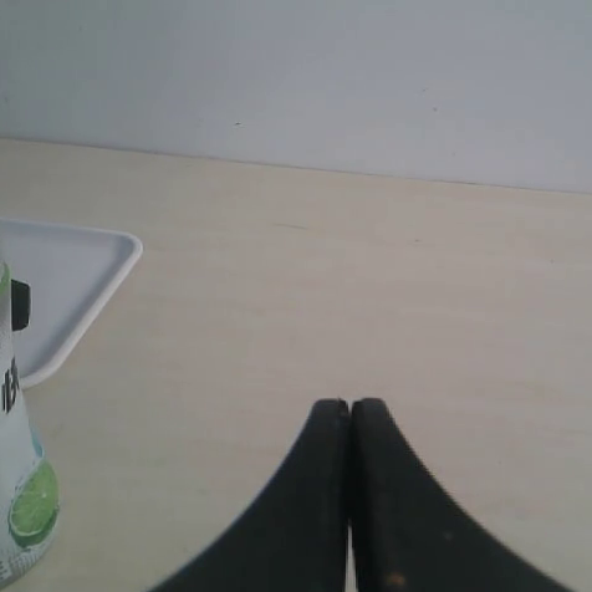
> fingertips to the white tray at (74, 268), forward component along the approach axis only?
It's 0.347 m.
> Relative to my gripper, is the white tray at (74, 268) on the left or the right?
Left, that's it.
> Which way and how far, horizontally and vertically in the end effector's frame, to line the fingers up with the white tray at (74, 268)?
The gripper should go 0.205 m left and 0.087 m down.
